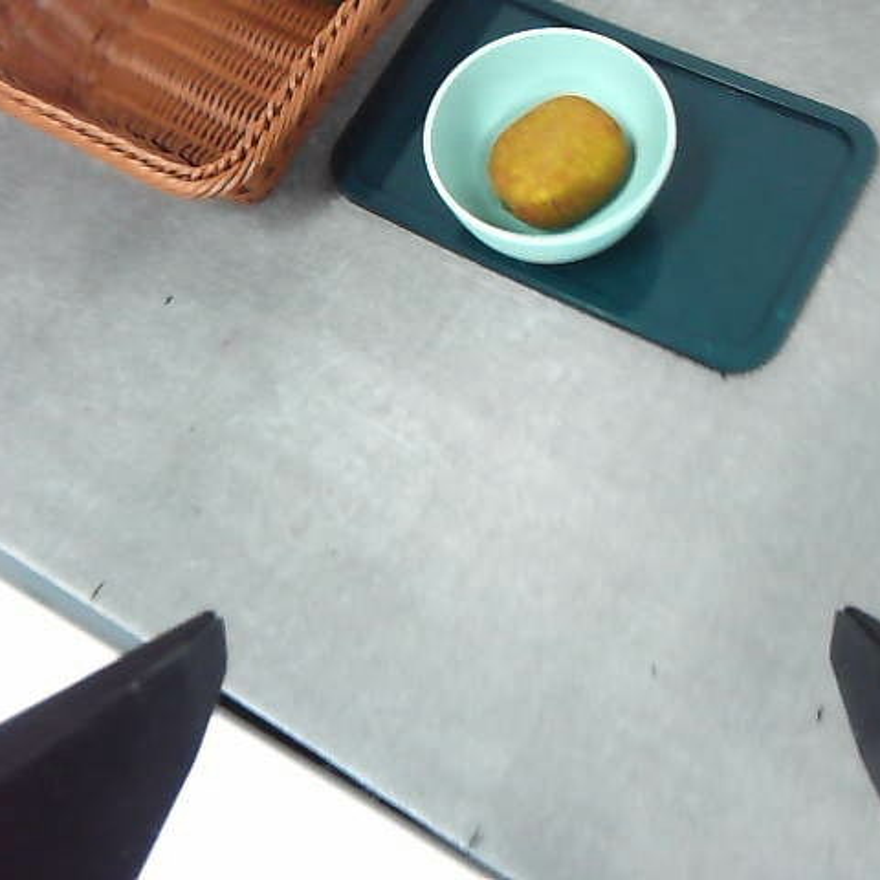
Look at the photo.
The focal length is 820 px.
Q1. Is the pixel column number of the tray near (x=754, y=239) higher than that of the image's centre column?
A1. Yes

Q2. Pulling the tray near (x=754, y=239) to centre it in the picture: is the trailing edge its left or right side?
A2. Right

